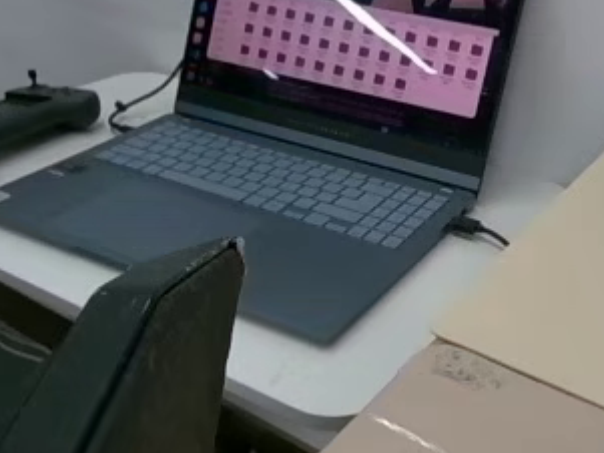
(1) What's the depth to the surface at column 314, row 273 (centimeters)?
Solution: about 55.6 cm
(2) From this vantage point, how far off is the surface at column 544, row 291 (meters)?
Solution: about 0.401 m
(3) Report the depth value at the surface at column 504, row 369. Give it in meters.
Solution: about 0.353 m
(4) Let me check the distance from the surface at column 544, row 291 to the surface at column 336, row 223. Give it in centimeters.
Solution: about 24.1 cm
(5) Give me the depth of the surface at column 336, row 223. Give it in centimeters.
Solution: about 61.8 cm
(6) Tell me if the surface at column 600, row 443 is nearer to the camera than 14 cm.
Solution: no
